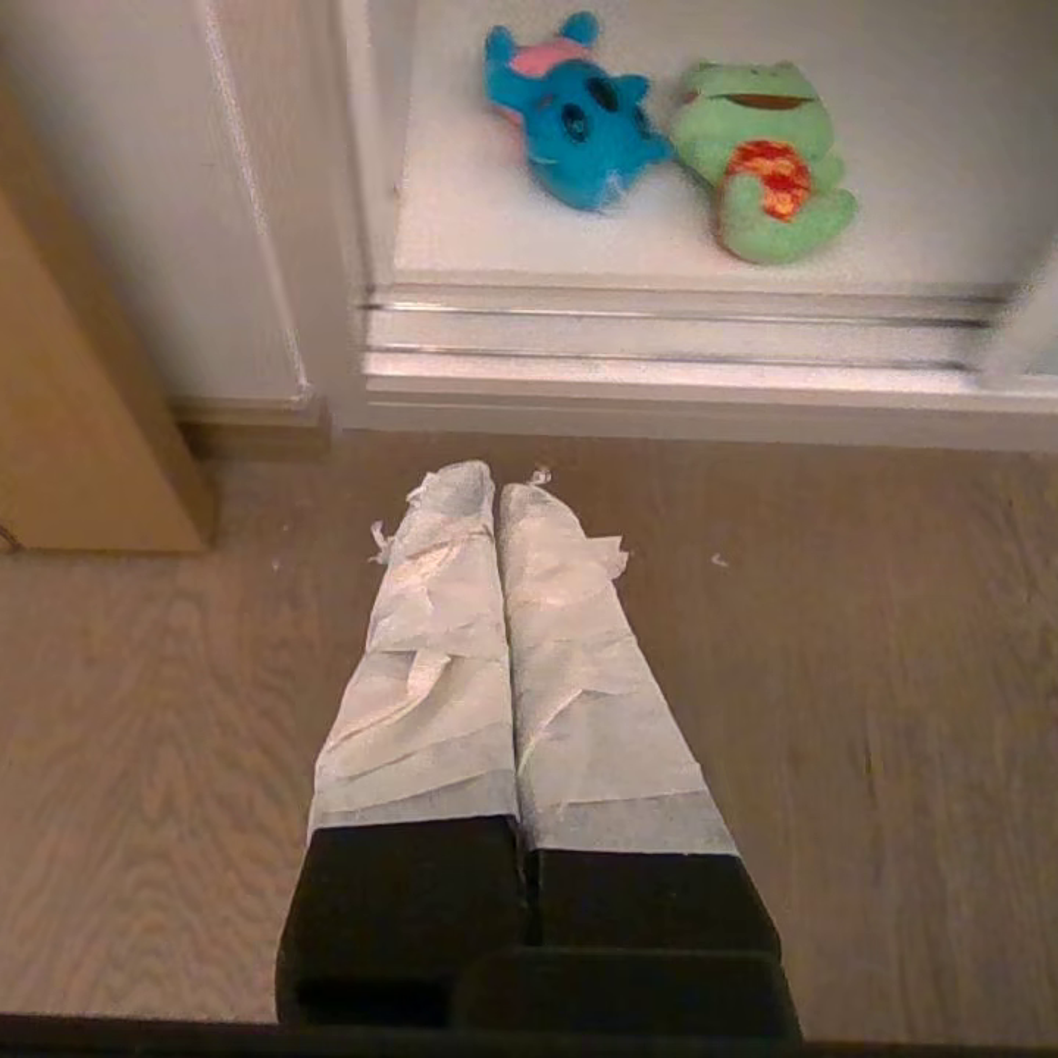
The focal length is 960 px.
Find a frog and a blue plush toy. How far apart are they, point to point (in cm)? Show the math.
Frog: at (750, 130), depth ≈ 76.0 cm
Blue plush toy: at (592, 144), depth ≈ 76.5 cm
Difference across the image ≈ 12.6 cm
Depth difference = 76.5 - 76.0 = 0.5 cm
Distance = √(difference across the image² + depth difference²) = √(12.6² + 0.5²) = 12.6 cm
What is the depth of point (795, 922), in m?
0.665
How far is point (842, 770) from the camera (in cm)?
70.6
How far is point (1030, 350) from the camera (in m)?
0.719
